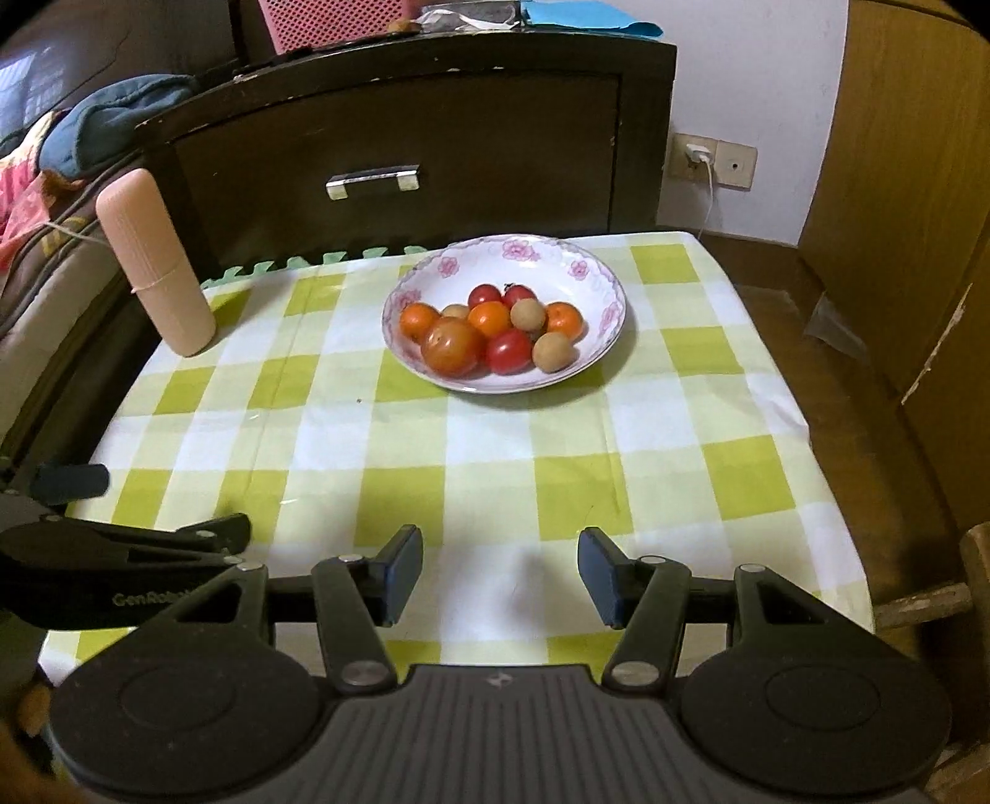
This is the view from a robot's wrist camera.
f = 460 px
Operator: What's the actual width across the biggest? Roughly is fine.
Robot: 0.04 meters.
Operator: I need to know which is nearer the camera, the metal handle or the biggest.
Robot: The biggest.
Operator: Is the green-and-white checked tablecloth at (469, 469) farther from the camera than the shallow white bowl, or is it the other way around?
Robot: The shallow white bowl.
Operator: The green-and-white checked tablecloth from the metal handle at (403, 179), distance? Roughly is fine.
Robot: 0.27 meters.
